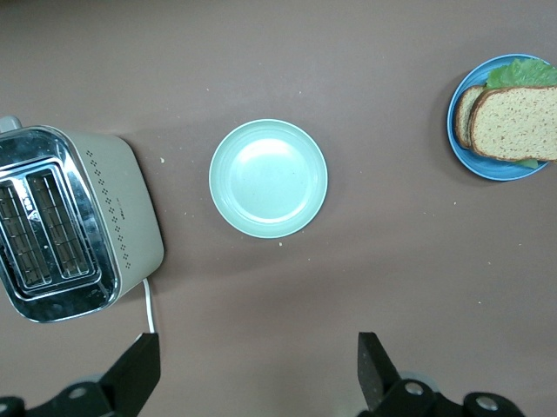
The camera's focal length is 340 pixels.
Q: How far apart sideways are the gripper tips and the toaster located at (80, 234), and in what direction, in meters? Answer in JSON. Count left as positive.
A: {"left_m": 0.243}
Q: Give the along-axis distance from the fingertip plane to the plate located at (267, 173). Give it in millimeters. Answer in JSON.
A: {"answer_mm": 425}
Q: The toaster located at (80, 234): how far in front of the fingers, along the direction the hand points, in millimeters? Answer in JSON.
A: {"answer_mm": 259}
